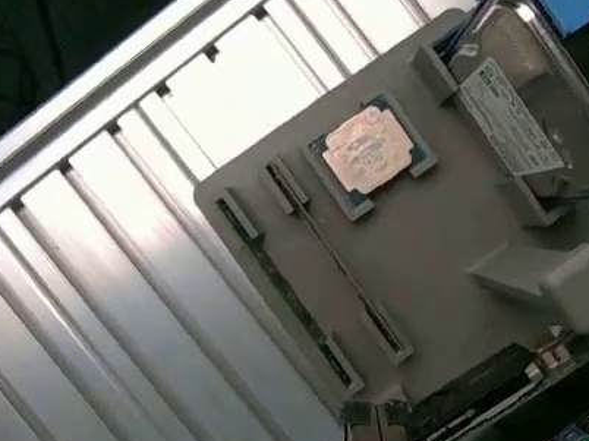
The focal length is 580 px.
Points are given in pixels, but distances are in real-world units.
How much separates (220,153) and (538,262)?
0.205 meters

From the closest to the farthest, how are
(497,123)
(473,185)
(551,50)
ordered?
(551,50) → (497,123) → (473,185)

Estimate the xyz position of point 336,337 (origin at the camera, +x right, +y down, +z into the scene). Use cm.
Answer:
(2.7, 7.4, 36.0)

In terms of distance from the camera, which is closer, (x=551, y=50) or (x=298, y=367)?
(x=551, y=50)

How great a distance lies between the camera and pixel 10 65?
4.050 feet

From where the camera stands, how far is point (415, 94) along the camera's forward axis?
1.178ft

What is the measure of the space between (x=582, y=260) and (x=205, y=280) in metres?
0.232

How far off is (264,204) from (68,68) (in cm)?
99.4

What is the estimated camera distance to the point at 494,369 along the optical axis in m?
0.303

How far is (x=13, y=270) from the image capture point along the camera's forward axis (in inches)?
15.16

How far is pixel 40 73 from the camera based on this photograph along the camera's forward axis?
1.227m

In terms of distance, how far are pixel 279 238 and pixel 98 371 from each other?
0.147 m

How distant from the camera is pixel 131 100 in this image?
380mm

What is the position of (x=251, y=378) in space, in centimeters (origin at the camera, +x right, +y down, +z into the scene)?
(-2.7, 10.2, 37.3)

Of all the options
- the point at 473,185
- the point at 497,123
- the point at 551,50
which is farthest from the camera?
the point at 473,185

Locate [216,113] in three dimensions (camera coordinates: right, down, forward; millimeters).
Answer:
(-50, -68, 377)

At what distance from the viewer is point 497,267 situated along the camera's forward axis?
12.86 inches

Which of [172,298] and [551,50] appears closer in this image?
[551,50]

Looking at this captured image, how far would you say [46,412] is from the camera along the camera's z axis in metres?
0.382

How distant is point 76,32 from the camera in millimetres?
1203

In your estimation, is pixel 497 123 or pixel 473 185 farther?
pixel 473 185

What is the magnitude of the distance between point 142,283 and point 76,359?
0.216 feet

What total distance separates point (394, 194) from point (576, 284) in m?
0.153
